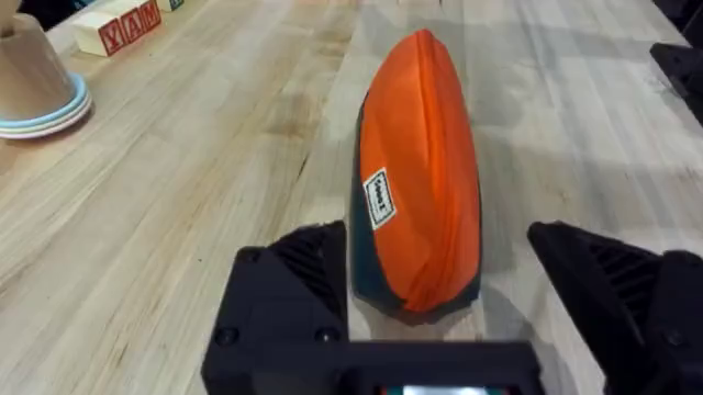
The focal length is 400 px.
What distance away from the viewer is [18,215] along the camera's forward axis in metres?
0.266

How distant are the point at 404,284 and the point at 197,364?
118 mm

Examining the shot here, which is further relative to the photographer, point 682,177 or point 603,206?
point 682,177

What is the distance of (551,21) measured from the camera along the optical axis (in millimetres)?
560

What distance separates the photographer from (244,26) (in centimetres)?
47.3

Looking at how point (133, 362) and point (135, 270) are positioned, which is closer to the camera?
point (133, 362)

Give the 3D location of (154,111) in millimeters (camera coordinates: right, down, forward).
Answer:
(-171, -80, 352)

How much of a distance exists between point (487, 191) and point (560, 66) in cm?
25.8

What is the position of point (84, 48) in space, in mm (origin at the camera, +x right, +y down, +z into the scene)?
(-267, -154, 403)

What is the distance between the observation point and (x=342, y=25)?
497mm

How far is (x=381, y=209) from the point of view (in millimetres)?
207

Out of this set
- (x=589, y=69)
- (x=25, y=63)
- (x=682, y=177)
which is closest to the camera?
(x=25, y=63)

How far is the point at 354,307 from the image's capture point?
8.78 inches

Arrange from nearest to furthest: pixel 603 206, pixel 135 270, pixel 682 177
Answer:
pixel 135 270 < pixel 603 206 < pixel 682 177

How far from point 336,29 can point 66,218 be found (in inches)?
14.14

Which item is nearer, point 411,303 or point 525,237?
point 411,303

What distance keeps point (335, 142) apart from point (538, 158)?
0.591 ft

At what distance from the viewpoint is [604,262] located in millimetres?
164

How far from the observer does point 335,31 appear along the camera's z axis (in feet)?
1.588

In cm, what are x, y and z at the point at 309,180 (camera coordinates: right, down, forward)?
(-3.0, -1.6, 31.1)

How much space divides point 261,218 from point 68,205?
5.20 inches

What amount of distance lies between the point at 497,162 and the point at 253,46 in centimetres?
28.9

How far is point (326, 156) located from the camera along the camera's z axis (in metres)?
0.331
